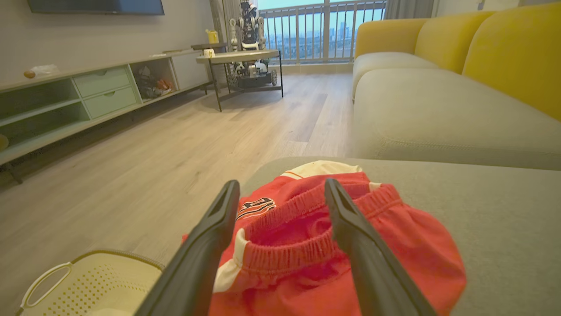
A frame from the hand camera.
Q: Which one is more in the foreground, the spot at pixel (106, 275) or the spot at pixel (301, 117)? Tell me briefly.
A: The spot at pixel (106, 275) is closer to the camera.
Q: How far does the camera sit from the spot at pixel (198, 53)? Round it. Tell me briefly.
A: The spot at pixel (198, 53) sits about 95 inches away.
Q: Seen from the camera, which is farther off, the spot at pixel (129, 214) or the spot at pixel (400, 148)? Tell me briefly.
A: The spot at pixel (129, 214), by depth.
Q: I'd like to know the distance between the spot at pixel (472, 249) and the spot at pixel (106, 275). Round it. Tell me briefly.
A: roughly 31 inches
